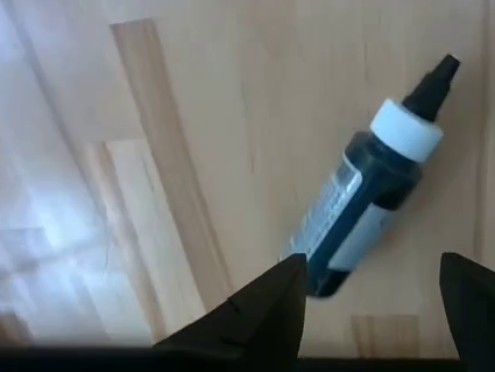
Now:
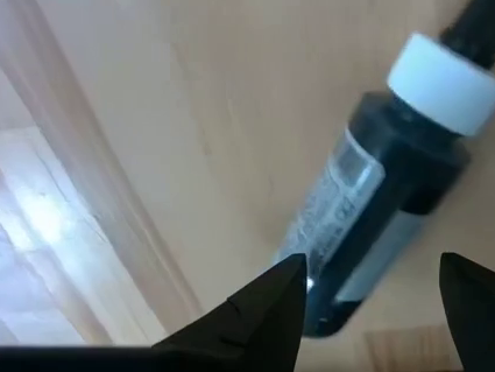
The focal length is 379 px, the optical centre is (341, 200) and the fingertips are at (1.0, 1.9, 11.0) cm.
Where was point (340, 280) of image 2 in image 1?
[332, 250]
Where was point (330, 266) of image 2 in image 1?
[325, 240]
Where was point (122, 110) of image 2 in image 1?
[204, 134]
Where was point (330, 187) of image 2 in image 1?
[330, 187]
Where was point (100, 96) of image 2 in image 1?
[191, 124]
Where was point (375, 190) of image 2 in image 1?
[357, 190]
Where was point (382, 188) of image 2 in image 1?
[361, 189]
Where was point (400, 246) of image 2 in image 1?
[376, 229]
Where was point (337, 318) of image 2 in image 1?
[330, 283]
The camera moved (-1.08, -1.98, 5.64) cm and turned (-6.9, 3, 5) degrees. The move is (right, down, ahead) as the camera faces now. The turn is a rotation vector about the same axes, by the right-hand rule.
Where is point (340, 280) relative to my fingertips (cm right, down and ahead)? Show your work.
In image 1: (332, 250)
Lens distortion: small
Without the rotation = (332, 250) rotated by (6.9, -3, -5) degrees = (315, 206)
Parallax in y = 206 − 280 = -74 px
Pixels from centre = 206 − 200 = 6 px
Depth = (focal length × move down − pixels from centre × move ahead) / parallax = (379 × (-1.98) − 6 × 5.64) / (-74) = (-750.42 − 33.84) / (-74) = -784.26 / (-74) = 10.6 cm
Right of the camera = (x − centre x) × depth / focal length = (340 − 341) × 10.6 / 379 = 0.0 cm
Down from the camera = (y − centre y) × depth / focal length = (280 − 200) × 10.6 / 379 = 2.2 cm
From the fingertips = (right, down, depth) − fingertips = (0.0, 2.2, 10.6) − (1.0, 1.9, 11.0) = (-1.0, 0.3, -0.4) cm
Between the fingers? yes
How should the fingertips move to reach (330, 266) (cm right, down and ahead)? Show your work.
In image 1: (325, 240)
Lens distortion: small
Without the rotation = (325, 240) rotated by (6.9, -3, -5) degrees = (307, 196)
Parallax in y = 196 − 266 = -70 px
Pixels from centre = 196 − 200 = -4 px
Depth = (focal length × move down − pixels from centre × move ahead) / parallax = (379 × (-1.98) − (-4) × 5.64) / (-70) = (-750.42 − (-22.56)) / (-70) = -727.86 / (-70) = 10.4 cm
Right of the camera = (x − centre x) × depth / focal length = (330 − 341) × 10.4 / 379 = -0.3 cm
Down from the camera = (y − centre y) × depth / focal length = (266 − 200) × 10.4 / 379 = 1.8 cm
From the fingertips = (right, down, depth) − fingertips = (-0.3, 1.8, 10.4) − (1.0, 1.9, 11.0) = (-1.3, -0.1, -0.6) cm
Between the fingers? yes
